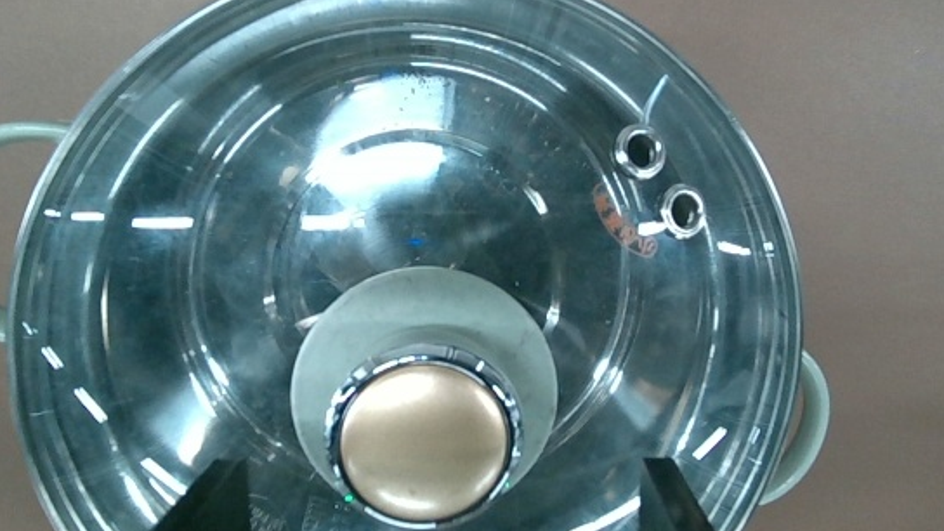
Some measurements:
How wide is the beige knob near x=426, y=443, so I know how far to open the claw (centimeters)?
3.8 centimeters
